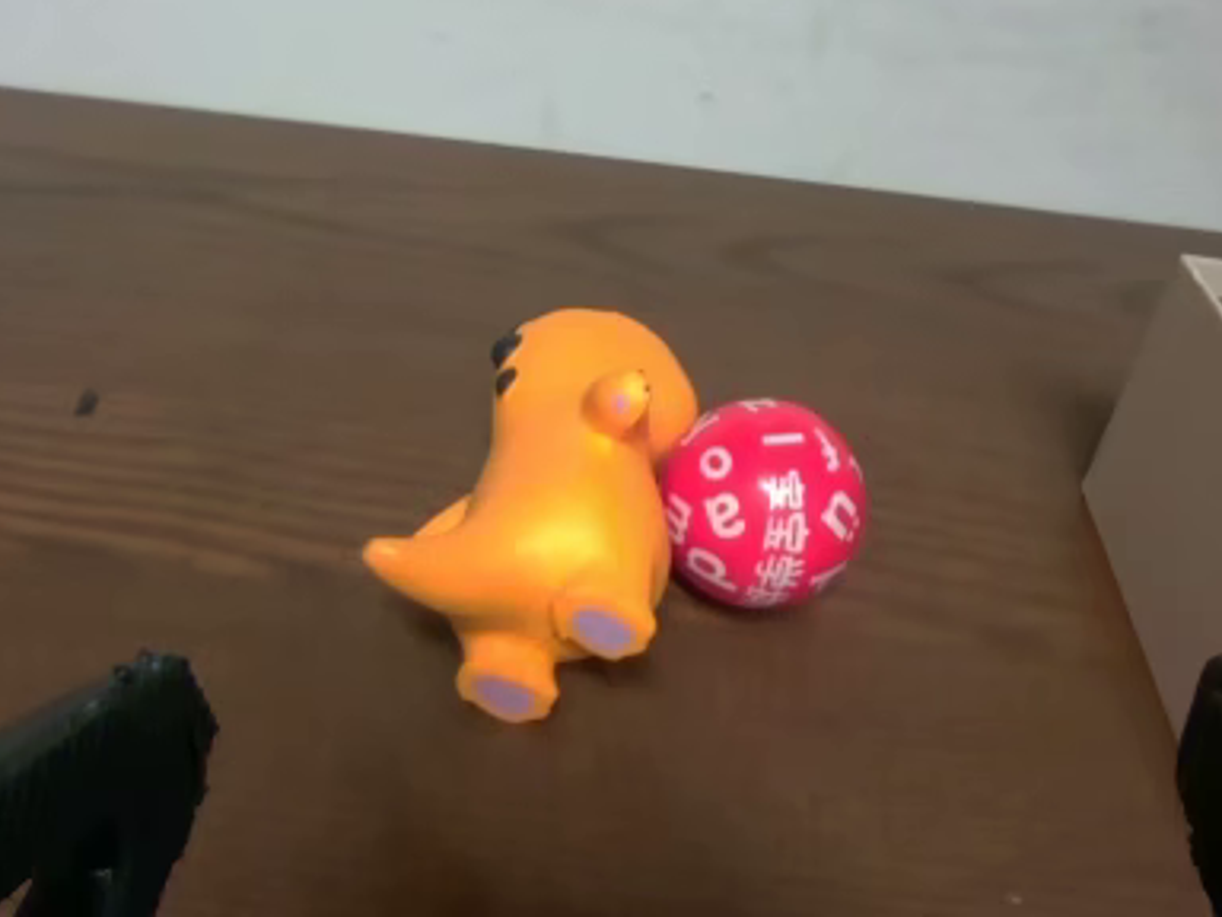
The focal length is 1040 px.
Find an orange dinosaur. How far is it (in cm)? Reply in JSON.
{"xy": [536, 561], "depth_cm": 25.3}
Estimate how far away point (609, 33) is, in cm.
57.2
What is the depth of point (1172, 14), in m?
0.557
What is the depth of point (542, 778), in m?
0.269
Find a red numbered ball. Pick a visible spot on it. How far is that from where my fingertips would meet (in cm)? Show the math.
Where the fingertips would meet: at (667, 714), depth ≈ 9.5 cm
Red numbered ball: at (765, 485), depth ≈ 29.1 cm
Forward = object depth - fingertip depth = 29.1 - 9.5 = 19.6 cm
Right of the fingertips ≈ 2.5 cm
Down from the fingertips ≈ 0.5 cm
Distance = sqrt(forward^2 + right^2 + down^2) = sqrt(19.6^2 + 2.5^2 + 0.5^2) = 19.8 cm
